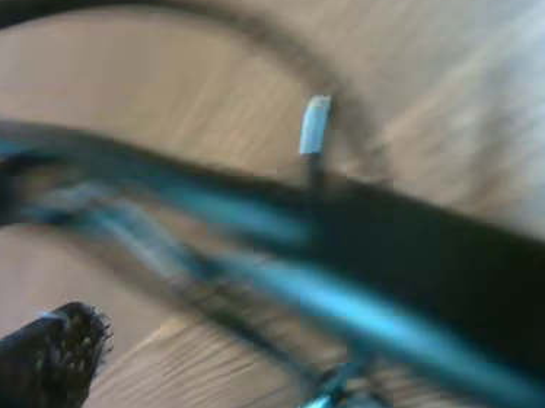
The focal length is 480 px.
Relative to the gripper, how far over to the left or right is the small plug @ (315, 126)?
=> Left 0.014 m
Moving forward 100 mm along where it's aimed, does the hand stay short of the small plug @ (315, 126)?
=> Yes
